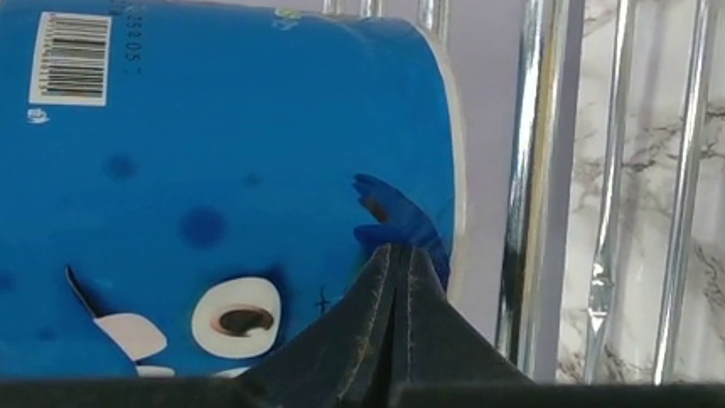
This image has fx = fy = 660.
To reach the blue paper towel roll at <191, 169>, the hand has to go left.
